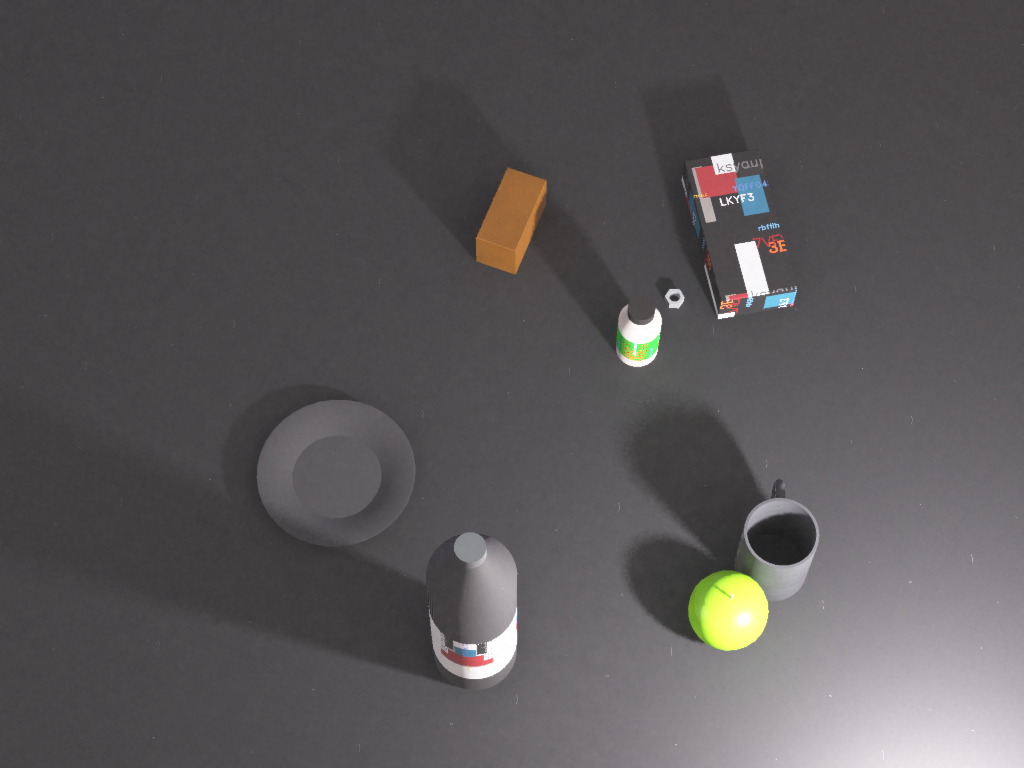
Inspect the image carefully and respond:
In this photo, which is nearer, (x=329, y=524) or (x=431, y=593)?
(x=431, y=593)

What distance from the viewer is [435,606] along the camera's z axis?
2.069 metres

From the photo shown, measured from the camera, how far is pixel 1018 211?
2.503 m

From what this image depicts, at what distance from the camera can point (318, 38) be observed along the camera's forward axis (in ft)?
8.537

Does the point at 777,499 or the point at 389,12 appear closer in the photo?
the point at 777,499

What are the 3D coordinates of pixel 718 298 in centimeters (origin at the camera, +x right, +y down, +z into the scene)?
(23.2, -9.6, 241.8)

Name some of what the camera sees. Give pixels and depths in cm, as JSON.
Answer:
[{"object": "nut", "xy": [674, 293], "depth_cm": 245.2}, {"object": "bottle", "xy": [638, 332], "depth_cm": 235.1}]

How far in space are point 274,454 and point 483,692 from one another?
1.153 feet

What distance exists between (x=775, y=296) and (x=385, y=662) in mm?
599

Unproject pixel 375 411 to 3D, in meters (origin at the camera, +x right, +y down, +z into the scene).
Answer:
(-0.151, 0.030, 2.378)

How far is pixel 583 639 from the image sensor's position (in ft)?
7.499

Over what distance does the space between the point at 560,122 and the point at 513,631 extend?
26.79 inches

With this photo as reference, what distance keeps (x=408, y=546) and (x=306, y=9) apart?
0.708 meters

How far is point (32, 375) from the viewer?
7.920 feet

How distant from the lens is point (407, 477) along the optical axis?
2347mm

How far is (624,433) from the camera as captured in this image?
2385 mm

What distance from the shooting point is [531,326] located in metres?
2.440

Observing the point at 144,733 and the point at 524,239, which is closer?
the point at 144,733
